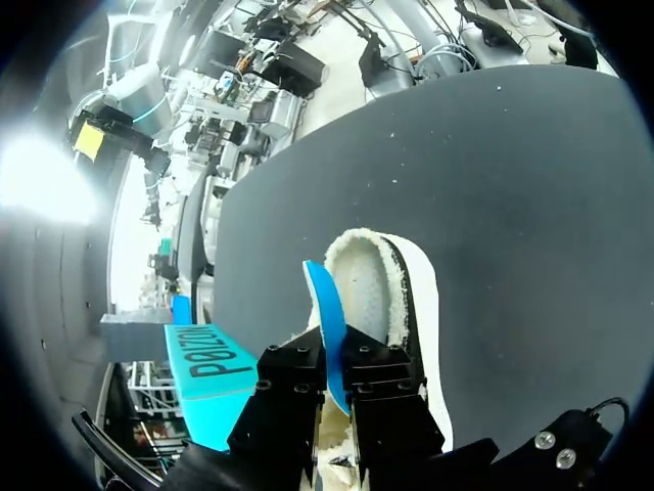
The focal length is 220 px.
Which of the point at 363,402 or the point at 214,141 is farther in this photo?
the point at 214,141

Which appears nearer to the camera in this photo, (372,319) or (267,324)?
(372,319)

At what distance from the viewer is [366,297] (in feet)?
0.448

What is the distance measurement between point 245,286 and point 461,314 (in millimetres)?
363

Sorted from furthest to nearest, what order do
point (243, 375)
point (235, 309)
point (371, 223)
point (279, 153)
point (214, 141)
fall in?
point (214, 141), point (235, 309), point (279, 153), point (243, 375), point (371, 223)

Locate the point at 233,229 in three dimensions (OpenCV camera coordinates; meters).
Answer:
(-0.238, -0.052, 0.473)

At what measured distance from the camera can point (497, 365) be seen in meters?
0.105

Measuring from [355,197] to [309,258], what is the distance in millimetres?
91

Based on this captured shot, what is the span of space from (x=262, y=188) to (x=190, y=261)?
3.103ft

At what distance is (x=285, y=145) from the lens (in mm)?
1679

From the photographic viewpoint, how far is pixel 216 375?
0.241m

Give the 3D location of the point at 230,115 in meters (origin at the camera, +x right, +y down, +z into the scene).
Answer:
(-0.977, -1.293, 1.574)

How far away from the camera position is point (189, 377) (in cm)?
21.3

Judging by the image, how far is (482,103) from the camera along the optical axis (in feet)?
0.398

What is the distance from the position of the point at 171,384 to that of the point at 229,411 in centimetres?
422.9

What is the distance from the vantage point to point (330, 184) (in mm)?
246

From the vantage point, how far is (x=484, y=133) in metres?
0.124

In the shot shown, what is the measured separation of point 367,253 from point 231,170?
3.188 meters

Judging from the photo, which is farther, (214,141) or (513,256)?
(214,141)

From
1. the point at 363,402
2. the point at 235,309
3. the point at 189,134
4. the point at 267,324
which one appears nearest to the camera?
the point at 363,402

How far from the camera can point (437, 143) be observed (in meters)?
0.155

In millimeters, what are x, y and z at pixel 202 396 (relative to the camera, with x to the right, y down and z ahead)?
(-161, 178, 184)

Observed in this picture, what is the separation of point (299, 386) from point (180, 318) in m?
1.405
